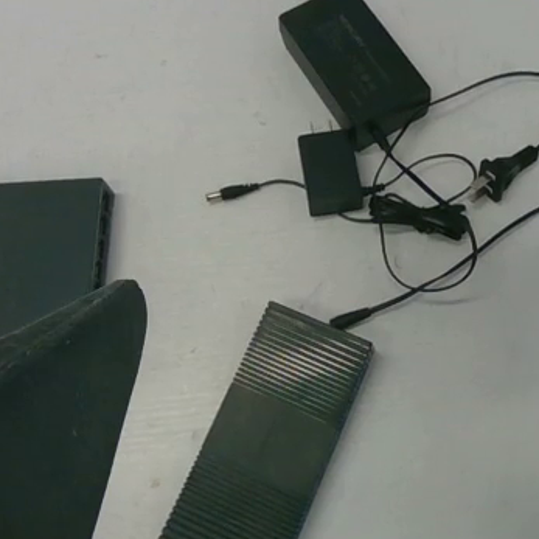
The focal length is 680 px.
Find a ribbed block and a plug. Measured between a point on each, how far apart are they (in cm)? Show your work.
Ribbed block: at (235, 524), depth ≈ 35.1 cm
Plug: at (499, 170), depth ≈ 43.2 cm
Difference in the image plane ≈ 24.5 cm
Depth difference = 43.2 − 35.1 = 8.1 cm
Total distance = √(difference in the image plane² + depth difference²) = √(24.5² + 8.1²) = 25.8 cm
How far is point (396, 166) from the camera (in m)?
0.457
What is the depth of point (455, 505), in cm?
37.7
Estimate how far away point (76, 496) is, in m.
0.111
